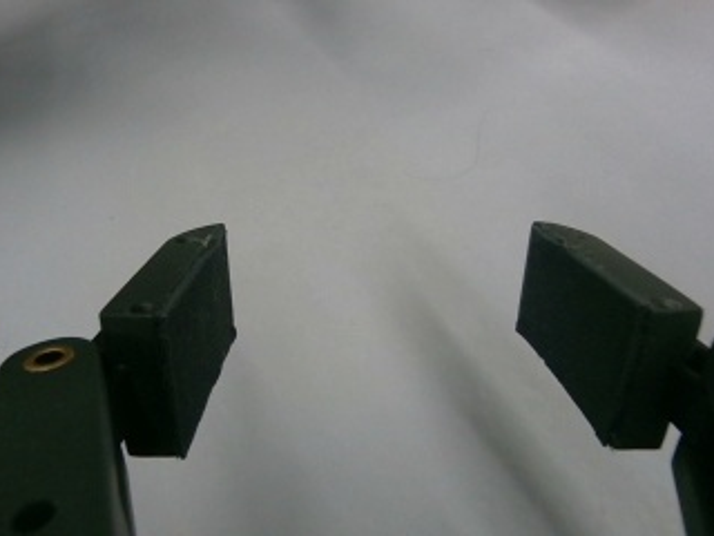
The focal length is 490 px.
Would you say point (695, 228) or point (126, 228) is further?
point (126, 228)

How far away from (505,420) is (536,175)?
8.8cm

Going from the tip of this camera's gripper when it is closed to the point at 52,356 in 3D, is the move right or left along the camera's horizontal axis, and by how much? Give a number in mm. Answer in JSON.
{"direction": "left", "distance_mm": 51}

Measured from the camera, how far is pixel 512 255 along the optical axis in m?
0.165

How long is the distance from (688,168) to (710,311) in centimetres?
5.2

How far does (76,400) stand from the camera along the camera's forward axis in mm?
61

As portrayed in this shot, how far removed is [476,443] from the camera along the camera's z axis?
0.141 m

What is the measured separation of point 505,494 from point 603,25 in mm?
187

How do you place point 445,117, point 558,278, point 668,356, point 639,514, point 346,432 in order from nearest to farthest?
point 668,356 → point 558,278 → point 639,514 → point 346,432 → point 445,117

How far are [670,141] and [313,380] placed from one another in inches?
5.87

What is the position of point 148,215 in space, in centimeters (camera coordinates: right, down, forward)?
(-9.2, -2.3, 21.0)

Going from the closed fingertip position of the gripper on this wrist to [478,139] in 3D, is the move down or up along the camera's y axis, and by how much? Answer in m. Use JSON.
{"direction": "up", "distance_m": 0.056}

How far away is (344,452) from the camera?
148 mm

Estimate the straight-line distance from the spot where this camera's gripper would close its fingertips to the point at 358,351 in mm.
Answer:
53

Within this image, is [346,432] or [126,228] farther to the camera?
[126,228]

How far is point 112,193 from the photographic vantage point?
22.2 centimetres

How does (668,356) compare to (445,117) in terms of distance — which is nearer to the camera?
(668,356)

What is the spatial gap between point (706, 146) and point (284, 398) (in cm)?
16.7

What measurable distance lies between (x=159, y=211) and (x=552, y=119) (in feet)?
0.544

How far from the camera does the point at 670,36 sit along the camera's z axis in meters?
0.192

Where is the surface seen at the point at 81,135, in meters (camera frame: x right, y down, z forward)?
(-0.143, -0.069, 0.247)

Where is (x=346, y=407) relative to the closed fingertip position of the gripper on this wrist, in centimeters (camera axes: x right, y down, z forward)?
(-0.9, 3.8, 4.1)

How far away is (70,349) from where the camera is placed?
0.231ft

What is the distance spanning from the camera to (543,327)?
0.099 metres

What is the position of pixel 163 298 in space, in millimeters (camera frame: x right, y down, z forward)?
(-30, 5, 73)

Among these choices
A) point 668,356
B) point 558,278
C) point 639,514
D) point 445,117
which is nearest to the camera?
point 668,356

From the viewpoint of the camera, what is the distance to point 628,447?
0.079m
